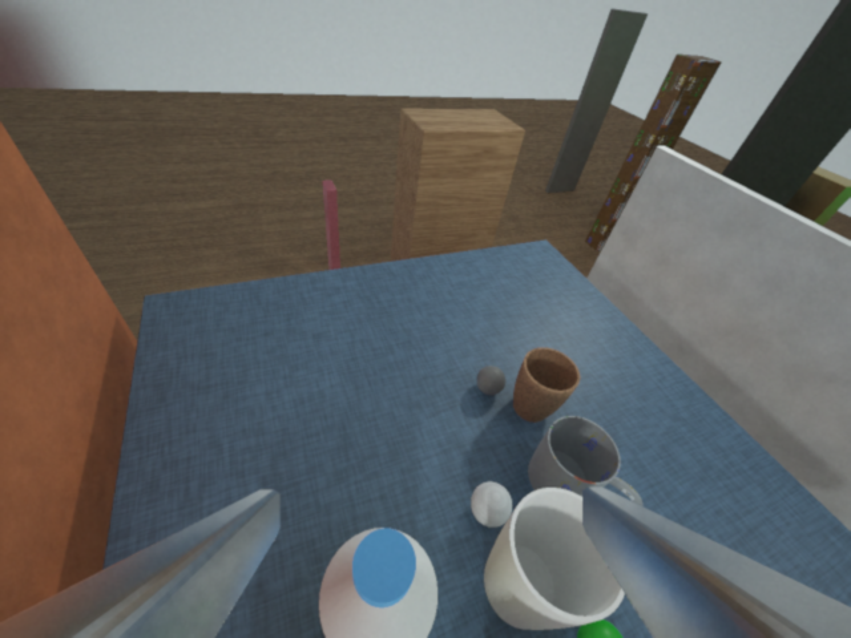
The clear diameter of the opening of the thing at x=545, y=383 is 6 cm.
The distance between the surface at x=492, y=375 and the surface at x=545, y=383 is 8 cm.
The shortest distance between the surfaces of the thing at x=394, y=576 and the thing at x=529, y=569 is 6 cm.
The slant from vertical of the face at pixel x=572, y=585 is 5 deg.
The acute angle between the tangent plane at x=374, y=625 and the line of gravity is 26 deg.
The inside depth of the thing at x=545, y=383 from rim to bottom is 8 cm.
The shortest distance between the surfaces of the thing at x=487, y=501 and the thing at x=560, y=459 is 4 cm.
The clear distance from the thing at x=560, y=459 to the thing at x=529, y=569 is 4 cm.
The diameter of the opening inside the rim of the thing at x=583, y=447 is 7 cm.
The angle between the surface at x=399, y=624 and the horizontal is 64 deg.
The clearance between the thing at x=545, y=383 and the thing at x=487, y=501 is 10 cm.
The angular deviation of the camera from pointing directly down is 46 deg.
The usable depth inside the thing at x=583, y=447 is 7 cm.
